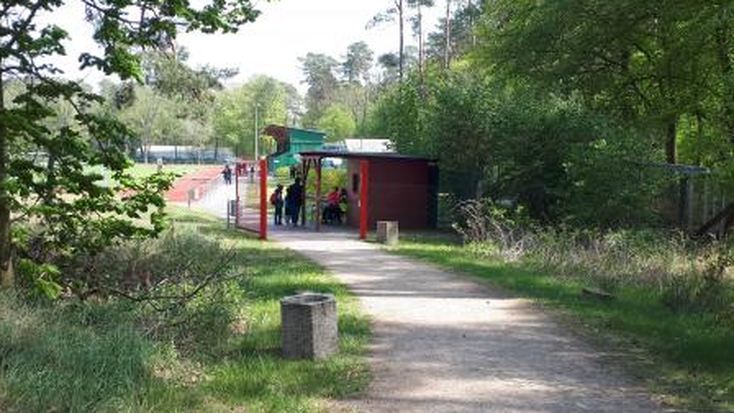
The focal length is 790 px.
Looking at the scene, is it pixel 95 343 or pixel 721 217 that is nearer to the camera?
pixel 95 343

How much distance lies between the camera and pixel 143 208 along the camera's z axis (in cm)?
797

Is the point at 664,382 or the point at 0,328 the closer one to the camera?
the point at 0,328

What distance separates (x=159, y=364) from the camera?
266 inches

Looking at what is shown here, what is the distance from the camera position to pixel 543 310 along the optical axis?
10796 mm

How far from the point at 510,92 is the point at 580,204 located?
19.9ft

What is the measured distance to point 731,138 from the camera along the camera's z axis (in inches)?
605

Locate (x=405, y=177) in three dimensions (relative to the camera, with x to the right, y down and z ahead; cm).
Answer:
(118, -88, 2436)

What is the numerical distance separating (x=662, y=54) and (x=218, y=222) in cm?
1483

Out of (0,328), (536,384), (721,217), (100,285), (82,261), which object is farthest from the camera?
(721,217)

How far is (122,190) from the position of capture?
827cm

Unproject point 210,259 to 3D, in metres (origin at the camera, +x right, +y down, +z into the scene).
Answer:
(-2.48, 0.84, 12.44)

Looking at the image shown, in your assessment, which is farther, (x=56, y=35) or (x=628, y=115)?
(x=628, y=115)

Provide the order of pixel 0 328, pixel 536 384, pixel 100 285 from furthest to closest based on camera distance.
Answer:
pixel 100 285, pixel 536 384, pixel 0 328

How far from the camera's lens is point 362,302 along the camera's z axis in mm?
11171

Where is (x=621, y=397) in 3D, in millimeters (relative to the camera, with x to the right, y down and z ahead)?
(2230, 1672, 6887)

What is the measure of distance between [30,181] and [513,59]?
65.6 ft

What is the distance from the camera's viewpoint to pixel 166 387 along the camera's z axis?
6248mm

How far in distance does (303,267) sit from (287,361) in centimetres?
686

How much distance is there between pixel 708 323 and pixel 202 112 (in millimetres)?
26394

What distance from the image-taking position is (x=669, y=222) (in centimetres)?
2305

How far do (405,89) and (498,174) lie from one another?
13022mm

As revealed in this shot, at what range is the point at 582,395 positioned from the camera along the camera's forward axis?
688cm
